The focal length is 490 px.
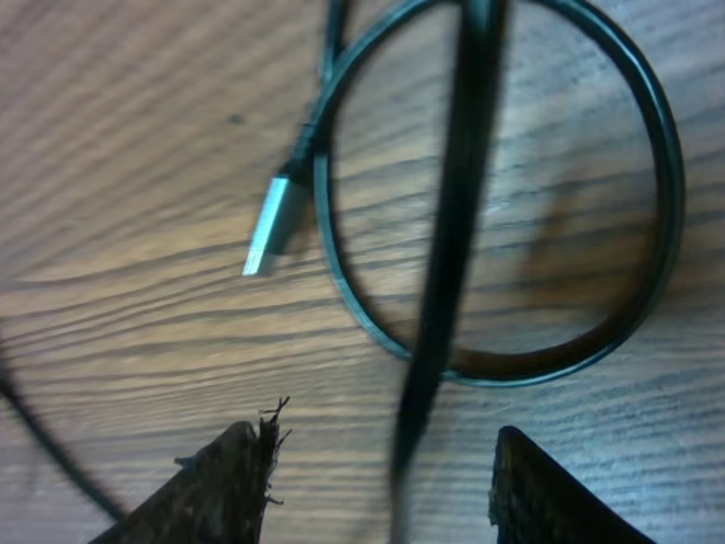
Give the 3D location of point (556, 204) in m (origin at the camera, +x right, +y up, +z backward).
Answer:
(0.048, 0.017, -0.119)

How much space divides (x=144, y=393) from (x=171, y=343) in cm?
2.8

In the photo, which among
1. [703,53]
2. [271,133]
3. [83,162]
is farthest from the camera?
[83,162]

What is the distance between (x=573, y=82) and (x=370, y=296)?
77 mm

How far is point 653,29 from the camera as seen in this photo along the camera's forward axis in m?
0.103

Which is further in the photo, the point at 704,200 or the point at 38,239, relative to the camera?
the point at 38,239

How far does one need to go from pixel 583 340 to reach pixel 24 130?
20.9 centimetres

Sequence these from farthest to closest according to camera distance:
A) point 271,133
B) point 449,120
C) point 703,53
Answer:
1. point 271,133
2. point 449,120
3. point 703,53

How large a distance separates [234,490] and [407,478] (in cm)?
9.1

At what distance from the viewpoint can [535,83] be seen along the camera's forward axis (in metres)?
0.115

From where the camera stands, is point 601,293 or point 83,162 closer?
point 601,293

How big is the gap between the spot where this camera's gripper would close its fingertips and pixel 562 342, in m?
0.058

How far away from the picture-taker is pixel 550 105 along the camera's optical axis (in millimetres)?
115

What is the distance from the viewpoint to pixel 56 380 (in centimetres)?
21.4

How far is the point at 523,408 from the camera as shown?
133mm

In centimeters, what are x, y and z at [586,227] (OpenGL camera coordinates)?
(5.5, 1.1, -11.7)

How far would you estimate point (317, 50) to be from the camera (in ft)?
0.446

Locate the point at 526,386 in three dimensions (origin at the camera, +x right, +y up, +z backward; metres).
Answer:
(0.044, -0.031, -0.129)

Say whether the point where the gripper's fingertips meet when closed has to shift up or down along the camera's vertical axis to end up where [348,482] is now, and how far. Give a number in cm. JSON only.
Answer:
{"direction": "down", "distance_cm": 3.5}

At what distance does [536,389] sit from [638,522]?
0.143ft

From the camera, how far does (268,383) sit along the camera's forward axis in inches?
6.58

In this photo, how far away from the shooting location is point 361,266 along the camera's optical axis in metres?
0.144

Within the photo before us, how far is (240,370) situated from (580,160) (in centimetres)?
12.5

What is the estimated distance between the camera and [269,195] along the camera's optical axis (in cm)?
14.6

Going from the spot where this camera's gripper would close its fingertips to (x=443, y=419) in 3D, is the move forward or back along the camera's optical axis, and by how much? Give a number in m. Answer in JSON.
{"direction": "forward", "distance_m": 0.049}

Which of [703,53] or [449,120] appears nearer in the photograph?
[703,53]

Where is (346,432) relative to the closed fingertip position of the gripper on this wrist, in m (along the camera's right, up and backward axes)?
(-0.009, -0.017, -0.064)
